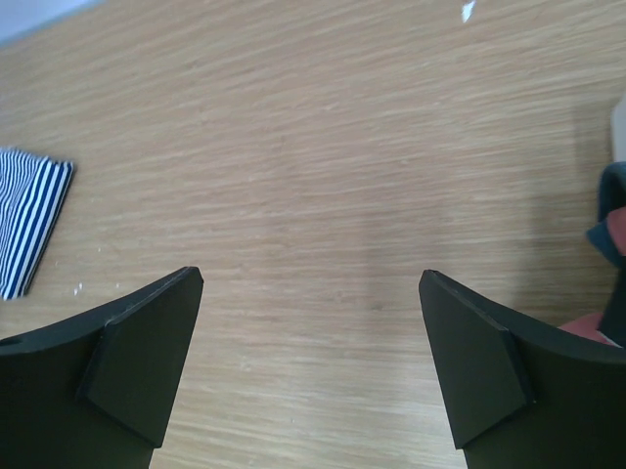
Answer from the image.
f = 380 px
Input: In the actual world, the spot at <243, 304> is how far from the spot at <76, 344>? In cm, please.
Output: 30.0 centimetres
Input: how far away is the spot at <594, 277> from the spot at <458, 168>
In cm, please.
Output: 12.3 centimetres
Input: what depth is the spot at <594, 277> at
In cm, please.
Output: 25.9 centimetres
